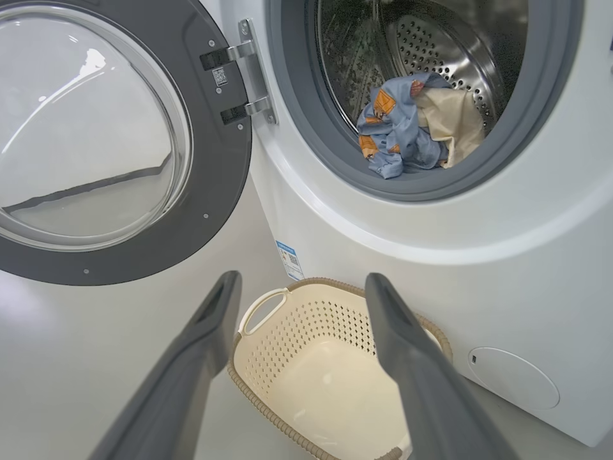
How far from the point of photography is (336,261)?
52.2cm

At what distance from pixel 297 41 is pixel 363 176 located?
7.40 inches

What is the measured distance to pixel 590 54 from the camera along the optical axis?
0.640ft

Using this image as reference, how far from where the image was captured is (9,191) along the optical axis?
1.139 ft

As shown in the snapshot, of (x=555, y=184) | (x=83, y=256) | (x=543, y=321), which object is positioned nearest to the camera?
(x=555, y=184)

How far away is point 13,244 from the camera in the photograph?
38.0 centimetres

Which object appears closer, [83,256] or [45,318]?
[83,256]

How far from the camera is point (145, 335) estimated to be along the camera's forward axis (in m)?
0.68

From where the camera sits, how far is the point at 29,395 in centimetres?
59.5

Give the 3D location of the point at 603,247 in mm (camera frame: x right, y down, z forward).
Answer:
(222, 13, 234)

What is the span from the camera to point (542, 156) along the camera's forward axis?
247 mm

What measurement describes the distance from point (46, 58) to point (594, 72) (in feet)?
1.62

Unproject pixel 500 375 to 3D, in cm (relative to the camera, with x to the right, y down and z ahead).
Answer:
(23.8, 17.9, 38.4)

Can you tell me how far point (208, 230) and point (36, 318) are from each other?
712mm

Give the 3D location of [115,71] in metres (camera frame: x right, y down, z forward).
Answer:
(-0.223, -0.185, 0.345)

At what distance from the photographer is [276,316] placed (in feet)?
1.69

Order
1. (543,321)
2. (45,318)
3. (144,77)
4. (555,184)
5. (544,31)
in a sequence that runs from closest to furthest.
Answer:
(544,31) → (555,184) → (543,321) → (144,77) → (45,318)

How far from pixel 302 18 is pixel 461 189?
27.5 cm

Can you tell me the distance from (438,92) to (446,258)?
0.615 ft

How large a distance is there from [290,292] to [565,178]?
387 mm

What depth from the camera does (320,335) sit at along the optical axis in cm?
57.0

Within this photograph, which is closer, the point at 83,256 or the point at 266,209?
the point at 83,256
